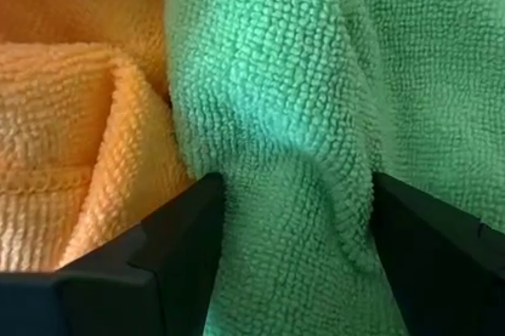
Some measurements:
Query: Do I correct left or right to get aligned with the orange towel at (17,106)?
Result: Left
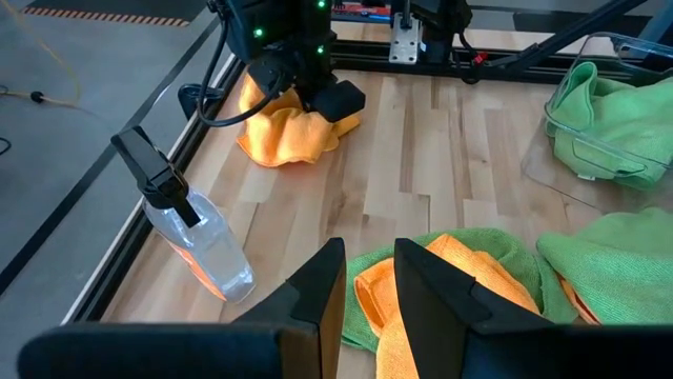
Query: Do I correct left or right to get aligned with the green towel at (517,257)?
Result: Right
